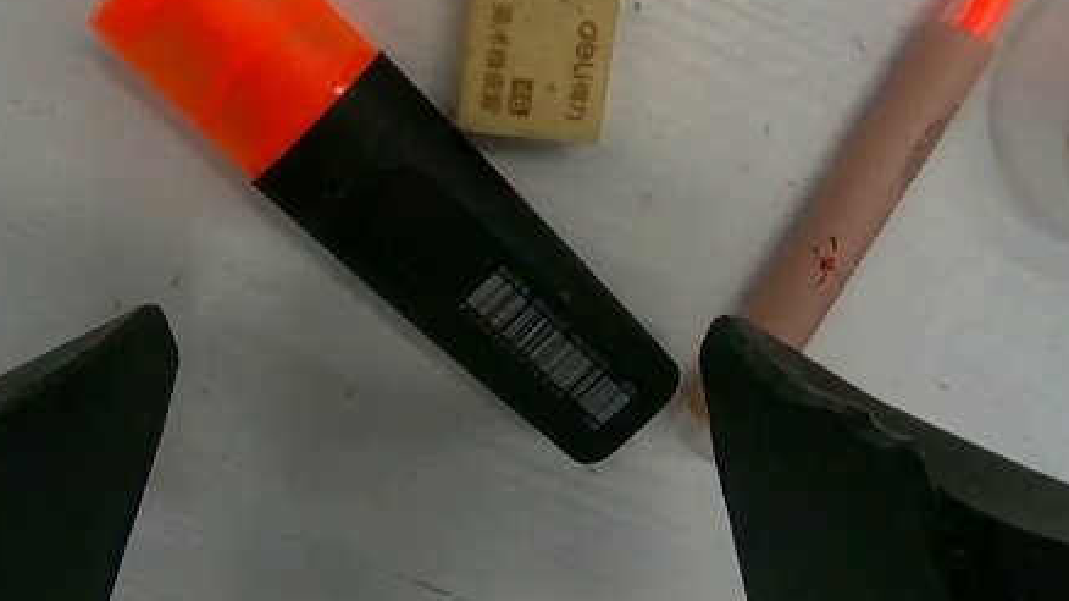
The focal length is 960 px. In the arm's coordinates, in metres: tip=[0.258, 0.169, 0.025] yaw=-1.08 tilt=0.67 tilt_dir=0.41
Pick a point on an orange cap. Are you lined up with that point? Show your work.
Orange cap: at (237, 37)
Spot straight below the gripper: (436, 338)
Gap right in the image ≈ -0.028 m
Gap up in the image ≈ 0.045 m
Image right, in the arm's axes = (cos(yaw), sin(yaw)) = (cos(-1.08), sin(-1.08)) = (0.471, -0.882)
Image up, in the arm's axes = (-sin(yaw), cos(yaw)) = (0.882, 0.471)
Move = gap right * image right + gap up * image up = -0.028 * (0.471, -0.882) + 0.045 * (0.882, 0.471) = (0.027, 0.046) m
Goal = tip + move = (0.258, 0.169) + (0.027, 0.046) = (0.285, 0.215) m
Length of the move = sqrt(0.027^2 + 0.046^2) = 0.053 m
Lined up (within 0.02 m)? 0.053 >= 0.02, so no
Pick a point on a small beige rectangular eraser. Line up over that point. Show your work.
Small beige rectangular eraser: at (547, 25)
Spot straight below the gripper: (436, 338)
Gap right in the image ≈ 0.017 m
Gap up in the image ≈ 0.048 m
Image right, in the arm's axes = (cos(yaw), sin(yaw)) = (cos(-1.08), sin(-1.08)) = (0.471, -0.882)
Image up, in the arm's axes = (-sin(yaw), cos(yaw)) = (0.882, 0.471)
Move = gap right * image right + gap up * image up = 0.017 * (0.471, -0.882) + 0.048 * (0.882, 0.471) = (0.050, 0.008) m
Goal = tip + move = (0.258, 0.169) + (0.050, 0.008) = (0.308, 0.177) m
Length of the move = sqrt(0.050^2 + 0.008^2) = 0.051 m
Lined up already (within 0.02 m)? 0.051 >= 0.02, so no
